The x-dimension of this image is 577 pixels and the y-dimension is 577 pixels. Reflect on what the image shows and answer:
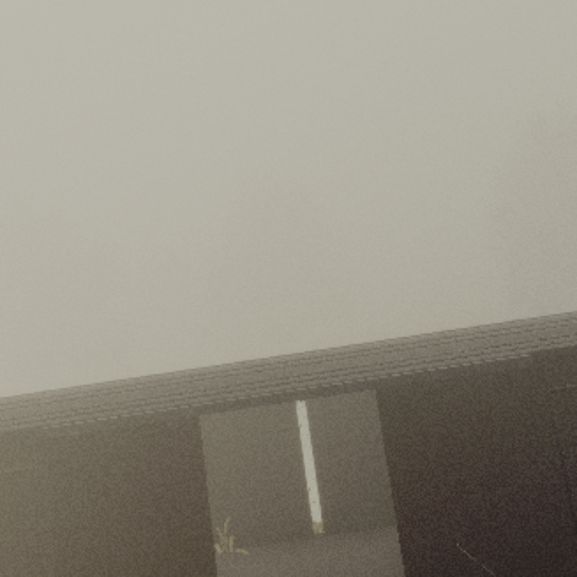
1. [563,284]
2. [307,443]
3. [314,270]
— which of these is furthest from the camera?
[314,270]

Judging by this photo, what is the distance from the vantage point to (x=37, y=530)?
9.44 m

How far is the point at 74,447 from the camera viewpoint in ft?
30.8

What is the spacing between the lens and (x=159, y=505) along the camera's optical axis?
9.33 metres

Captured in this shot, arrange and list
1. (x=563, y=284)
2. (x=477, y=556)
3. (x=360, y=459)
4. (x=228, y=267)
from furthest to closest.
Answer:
(x=228, y=267)
(x=563, y=284)
(x=360, y=459)
(x=477, y=556)

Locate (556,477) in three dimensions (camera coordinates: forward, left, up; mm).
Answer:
(8967, -4044, -2742)

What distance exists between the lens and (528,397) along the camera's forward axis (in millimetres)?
8937

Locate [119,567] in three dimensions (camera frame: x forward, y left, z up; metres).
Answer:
(9.38, 2.49, -4.02)

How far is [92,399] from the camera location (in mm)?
10195

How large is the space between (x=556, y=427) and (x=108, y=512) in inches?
271

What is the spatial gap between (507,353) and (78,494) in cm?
693

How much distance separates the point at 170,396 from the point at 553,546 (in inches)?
244

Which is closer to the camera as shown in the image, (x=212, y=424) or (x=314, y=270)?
(x=212, y=424)

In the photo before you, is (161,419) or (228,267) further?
(228,267)

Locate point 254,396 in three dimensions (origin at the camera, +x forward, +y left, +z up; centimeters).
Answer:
(912, 49, -156)

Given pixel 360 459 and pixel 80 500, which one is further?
pixel 360 459

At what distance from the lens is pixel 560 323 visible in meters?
9.97
